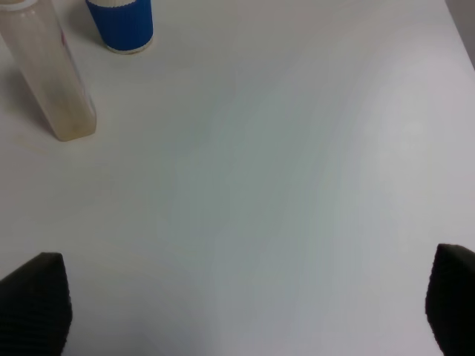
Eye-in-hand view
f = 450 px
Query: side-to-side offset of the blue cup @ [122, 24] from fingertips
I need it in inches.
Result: About 4.7 inches to the left.
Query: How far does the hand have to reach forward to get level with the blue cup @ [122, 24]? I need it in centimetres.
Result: The blue cup @ [122, 24]: 38.7 centimetres.
